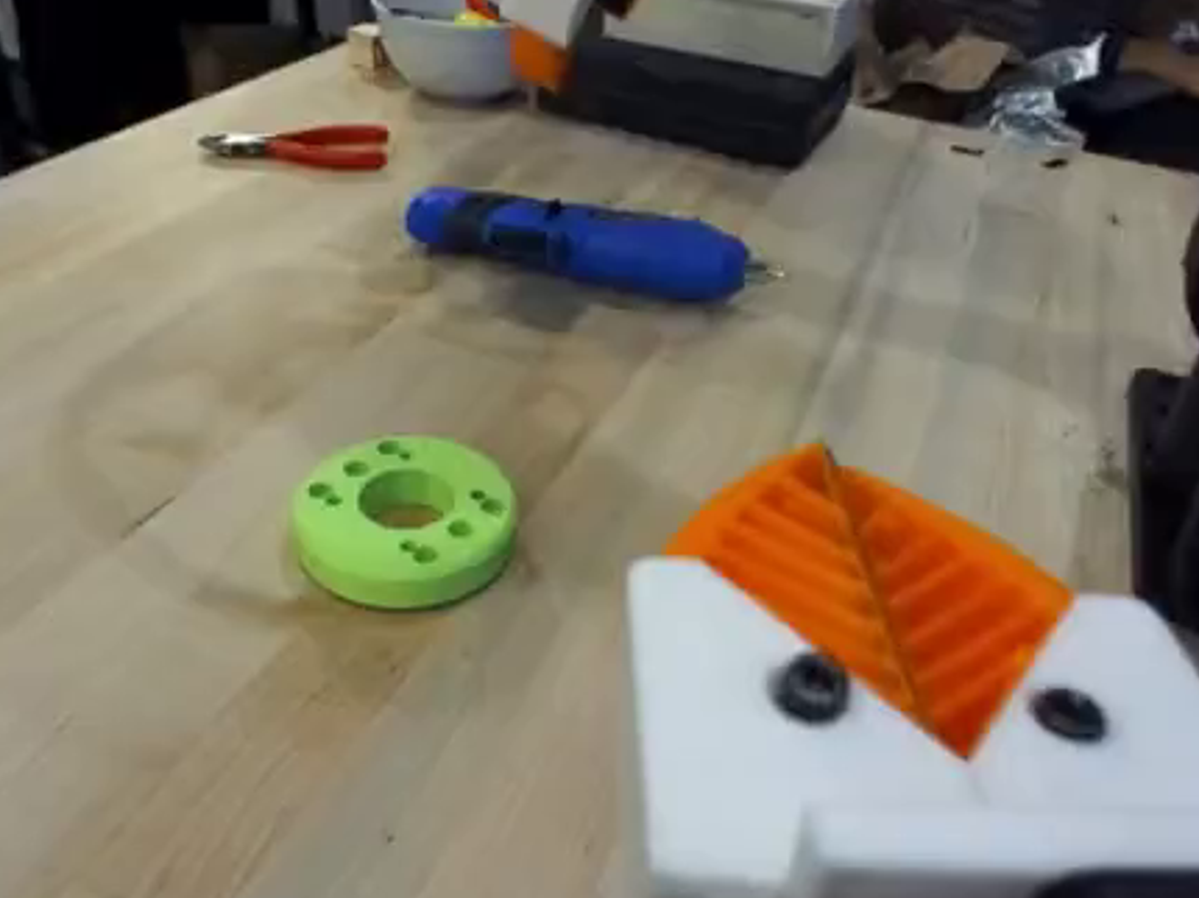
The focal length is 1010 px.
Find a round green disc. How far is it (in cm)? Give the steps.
Pixel: (405, 500)
Endpoints: (291, 522), (514, 522)
Apparent size = 514 - 291 = 223 px
Real size ≈ 8.5 cm
Depth = focal length * real size / apparent size = 1010 * 8.5 / 223 = 38.5 cm
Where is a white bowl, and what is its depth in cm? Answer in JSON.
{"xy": [455, 59], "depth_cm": 79.5}
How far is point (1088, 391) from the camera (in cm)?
54.6
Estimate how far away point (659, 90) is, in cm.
78.3
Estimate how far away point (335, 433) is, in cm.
46.5
